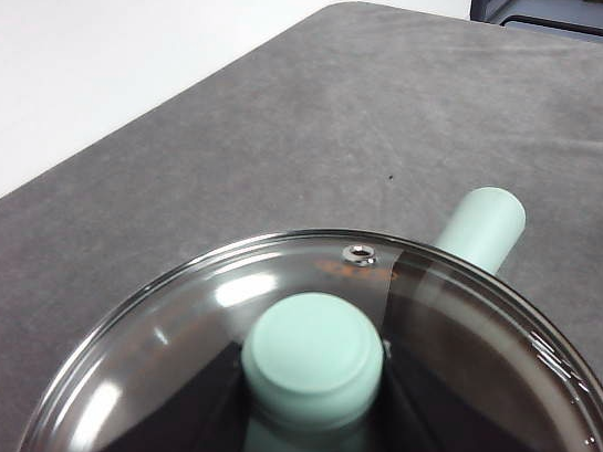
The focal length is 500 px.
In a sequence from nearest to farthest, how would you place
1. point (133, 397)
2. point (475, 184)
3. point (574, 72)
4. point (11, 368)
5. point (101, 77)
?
point (133, 397)
point (11, 368)
point (475, 184)
point (101, 77)
point (574, 72)

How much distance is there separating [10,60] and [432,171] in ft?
1.244

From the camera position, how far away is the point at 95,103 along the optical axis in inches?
20.42

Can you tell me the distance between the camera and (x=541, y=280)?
1.163 feet

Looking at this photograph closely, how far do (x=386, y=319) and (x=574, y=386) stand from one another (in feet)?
0.198

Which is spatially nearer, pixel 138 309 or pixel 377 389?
pixel 377 389

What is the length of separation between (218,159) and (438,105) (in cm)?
24.3

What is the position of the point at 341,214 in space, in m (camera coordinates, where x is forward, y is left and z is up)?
(0.421, -0.033, 0.009)

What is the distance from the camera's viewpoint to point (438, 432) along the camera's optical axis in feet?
0.250

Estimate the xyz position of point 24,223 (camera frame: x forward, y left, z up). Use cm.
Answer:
(43.9, 23.7, 0.2)

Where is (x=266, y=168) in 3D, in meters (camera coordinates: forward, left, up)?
(0.477, 0.034, 0.055)

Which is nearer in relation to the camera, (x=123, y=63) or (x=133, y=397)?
(x=133, y=397)

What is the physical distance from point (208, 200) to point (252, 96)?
0.189 metres

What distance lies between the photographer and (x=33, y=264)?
40.0 centimetres

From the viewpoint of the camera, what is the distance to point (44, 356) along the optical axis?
13.19 inches

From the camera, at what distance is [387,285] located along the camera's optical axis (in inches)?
7.12

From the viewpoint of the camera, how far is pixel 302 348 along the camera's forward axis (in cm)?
10.9

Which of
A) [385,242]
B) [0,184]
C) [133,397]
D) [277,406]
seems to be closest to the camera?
[277,406]

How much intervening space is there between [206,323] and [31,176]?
0.393 meters

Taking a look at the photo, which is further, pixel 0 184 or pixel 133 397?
pixel 0 184

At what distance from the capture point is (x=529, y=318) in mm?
162

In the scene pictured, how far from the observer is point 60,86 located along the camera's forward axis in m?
0.482

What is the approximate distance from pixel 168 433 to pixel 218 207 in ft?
1.205
